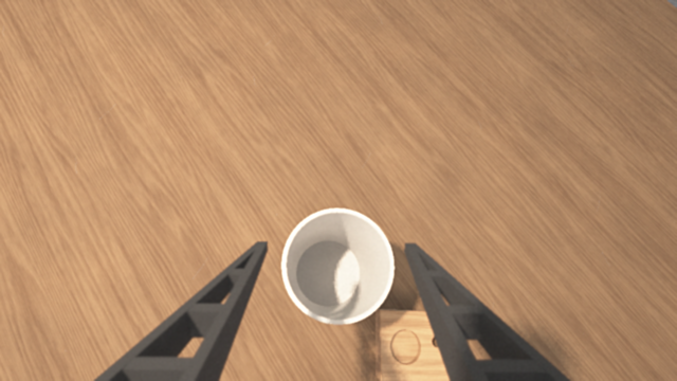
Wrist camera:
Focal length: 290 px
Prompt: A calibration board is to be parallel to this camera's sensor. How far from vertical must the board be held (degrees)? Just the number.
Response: 69

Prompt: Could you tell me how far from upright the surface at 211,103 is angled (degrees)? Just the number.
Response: 90

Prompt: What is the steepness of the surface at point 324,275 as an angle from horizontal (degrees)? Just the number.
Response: 0

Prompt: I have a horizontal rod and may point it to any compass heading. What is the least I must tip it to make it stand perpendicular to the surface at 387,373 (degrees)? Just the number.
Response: 89

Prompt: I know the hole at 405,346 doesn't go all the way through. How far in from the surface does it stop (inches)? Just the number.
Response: 0.2

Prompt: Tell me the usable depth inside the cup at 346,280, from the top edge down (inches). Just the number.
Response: 2.8

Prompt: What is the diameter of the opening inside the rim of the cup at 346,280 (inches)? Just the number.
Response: 2.4

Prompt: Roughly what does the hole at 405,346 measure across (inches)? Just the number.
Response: 0.9

